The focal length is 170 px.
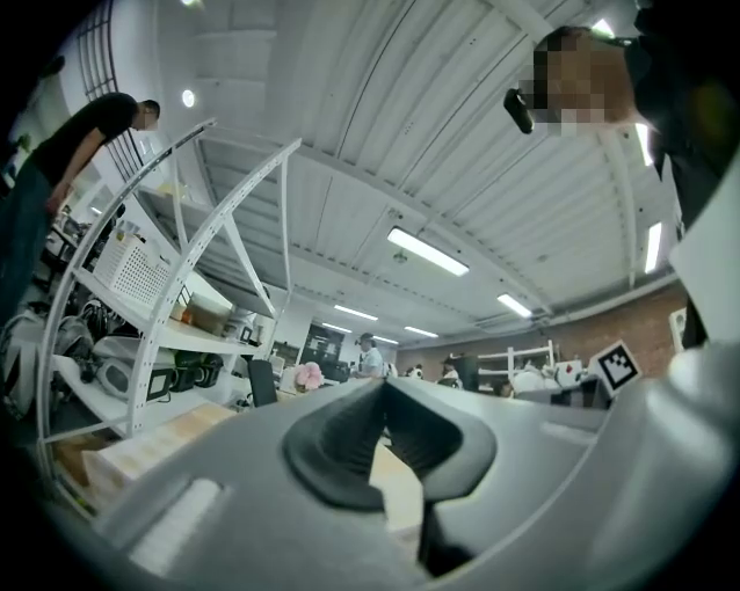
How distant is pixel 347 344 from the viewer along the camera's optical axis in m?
5.604

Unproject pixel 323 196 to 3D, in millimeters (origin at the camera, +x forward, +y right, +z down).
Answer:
(2038, -611, -1265)

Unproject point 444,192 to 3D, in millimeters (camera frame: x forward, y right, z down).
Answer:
(1662, 809, -1131)

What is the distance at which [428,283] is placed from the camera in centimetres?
340.5

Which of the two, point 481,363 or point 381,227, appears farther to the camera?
point 481,363

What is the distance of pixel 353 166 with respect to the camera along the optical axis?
5.201 ft

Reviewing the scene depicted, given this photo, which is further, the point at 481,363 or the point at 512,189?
the point at 481,363

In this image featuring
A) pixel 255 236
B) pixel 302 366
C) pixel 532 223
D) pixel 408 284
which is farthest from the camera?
pixel 408 284

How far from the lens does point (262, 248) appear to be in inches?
57.08

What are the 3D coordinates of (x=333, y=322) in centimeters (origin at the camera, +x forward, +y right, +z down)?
(547.5, -115.7, 86.3)

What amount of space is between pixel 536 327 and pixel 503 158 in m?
4.131

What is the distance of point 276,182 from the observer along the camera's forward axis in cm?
80.5

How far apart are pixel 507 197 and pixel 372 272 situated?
2561 millimetres

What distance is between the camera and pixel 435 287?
3529 mm

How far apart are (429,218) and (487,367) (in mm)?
4341

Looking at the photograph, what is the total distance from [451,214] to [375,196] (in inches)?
37.96

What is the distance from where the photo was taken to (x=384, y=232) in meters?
2.416

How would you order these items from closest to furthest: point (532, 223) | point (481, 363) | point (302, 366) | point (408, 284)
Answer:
point (302, 366), point (532, 223), point (408, 284), point (481, 363)

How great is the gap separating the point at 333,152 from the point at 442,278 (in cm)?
269.4

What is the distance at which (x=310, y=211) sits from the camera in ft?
7.586

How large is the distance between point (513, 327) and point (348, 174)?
4.927m

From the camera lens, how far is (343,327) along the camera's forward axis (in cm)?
549.4

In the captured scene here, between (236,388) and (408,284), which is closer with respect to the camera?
(236,388)
